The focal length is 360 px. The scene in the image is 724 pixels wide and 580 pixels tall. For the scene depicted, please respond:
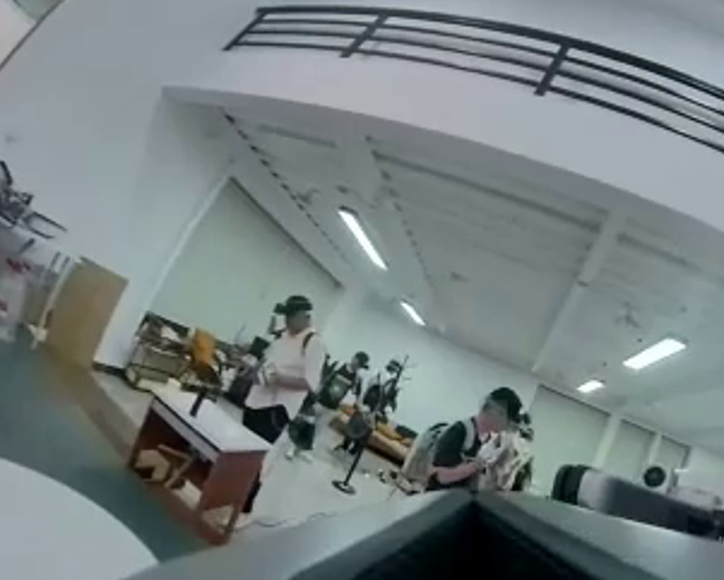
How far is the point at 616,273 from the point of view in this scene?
2.40m

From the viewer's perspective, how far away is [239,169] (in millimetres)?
4359

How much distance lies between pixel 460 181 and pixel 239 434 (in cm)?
222.6

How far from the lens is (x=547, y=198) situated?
2178mm

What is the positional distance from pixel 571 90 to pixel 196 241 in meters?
4.08

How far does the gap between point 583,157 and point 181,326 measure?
4.58m

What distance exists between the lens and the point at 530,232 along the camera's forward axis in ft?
8.57

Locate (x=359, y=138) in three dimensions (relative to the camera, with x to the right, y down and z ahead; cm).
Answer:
(-5.2, -115.1, 274.2)

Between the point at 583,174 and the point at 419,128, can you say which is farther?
the point at 419,128

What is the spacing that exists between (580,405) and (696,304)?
10.163 feet

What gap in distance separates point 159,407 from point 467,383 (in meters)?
4.07

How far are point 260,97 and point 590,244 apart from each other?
2614 mm

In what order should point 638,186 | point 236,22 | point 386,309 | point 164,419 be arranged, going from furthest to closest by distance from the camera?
point 386,309, point 236,22, point 164,419, point 638,186

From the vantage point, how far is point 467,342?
16.837 ft

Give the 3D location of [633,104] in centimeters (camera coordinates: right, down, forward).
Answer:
(161.3, -123.6, 174.2)

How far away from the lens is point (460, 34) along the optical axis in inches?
93.35

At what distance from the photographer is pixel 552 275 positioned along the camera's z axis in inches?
117.19

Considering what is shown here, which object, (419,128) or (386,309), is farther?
(386,309)

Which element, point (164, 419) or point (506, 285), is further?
point (506, 285)

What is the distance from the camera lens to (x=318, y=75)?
2393 millimetres

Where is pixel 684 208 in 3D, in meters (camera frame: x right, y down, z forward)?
(1.465, -0.431, 1.252)

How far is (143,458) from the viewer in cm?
205.0

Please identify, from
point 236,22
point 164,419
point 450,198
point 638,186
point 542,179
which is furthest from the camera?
point 236,22
